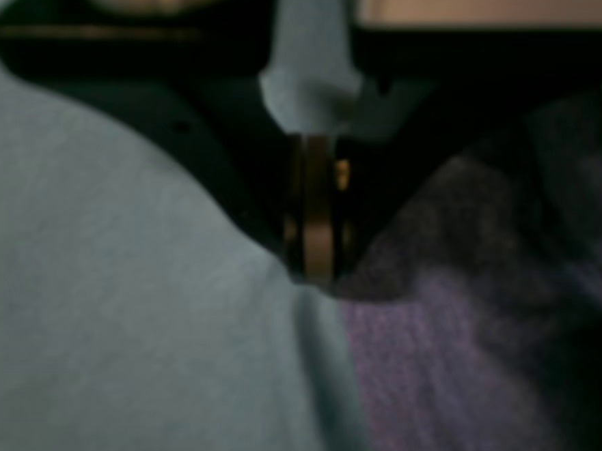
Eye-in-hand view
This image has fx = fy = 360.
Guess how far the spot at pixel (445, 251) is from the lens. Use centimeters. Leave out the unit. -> 12.7
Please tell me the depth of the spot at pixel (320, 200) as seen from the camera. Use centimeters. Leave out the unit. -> 9.3
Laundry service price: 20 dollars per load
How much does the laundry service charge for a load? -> 20 dollars
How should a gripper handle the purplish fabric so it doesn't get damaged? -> Grip it gently, without tugging.
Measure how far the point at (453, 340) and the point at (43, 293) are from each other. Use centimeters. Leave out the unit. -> 12.2
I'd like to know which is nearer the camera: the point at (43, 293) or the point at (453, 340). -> point at (43, 293)
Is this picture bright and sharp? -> No, it is dim and quite blurry.
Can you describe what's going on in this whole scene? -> A dark gripper reaches down from the top of the view, with its jaws coming together near the middle. Below it are a plain grey-green surface on the left and a dark, purplish piece of fabric on the right. The picture is dim and blurry, so fine details are hard to make out.
